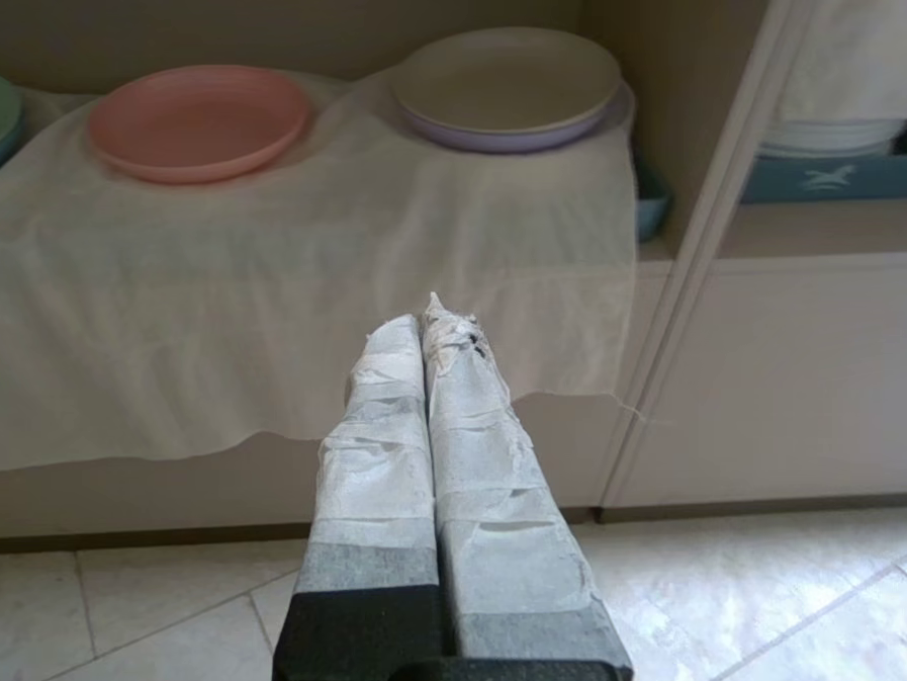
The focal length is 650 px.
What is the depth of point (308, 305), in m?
0.542
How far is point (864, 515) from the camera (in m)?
0.804
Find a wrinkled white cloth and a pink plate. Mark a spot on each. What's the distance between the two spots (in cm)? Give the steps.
Wrinkled white cloth: pixel (62, 315), depth ≈ 54.2 cm
Pink plate: pixel (196, 122), depth ≈ 60.4 cm
Difference in the image plane ≈ 20.7 cm
Depth difference = 60.4 - 54.2 = 6.2 cm
Total distance = √(difference in the image plane² + depth difference²) = √(20.7² + 6.2²) = 21.6 cm
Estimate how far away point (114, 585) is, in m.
0.778
